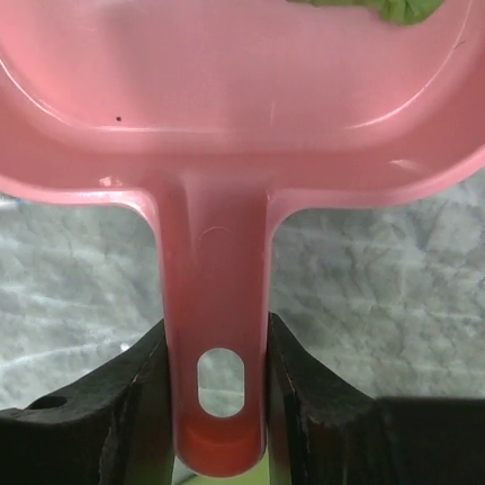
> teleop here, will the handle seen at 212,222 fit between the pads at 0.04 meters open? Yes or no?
Yes
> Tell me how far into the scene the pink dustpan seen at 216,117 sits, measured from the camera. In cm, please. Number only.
12.1
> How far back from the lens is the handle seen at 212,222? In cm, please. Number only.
10.6
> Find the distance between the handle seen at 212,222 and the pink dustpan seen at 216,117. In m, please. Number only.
0.034
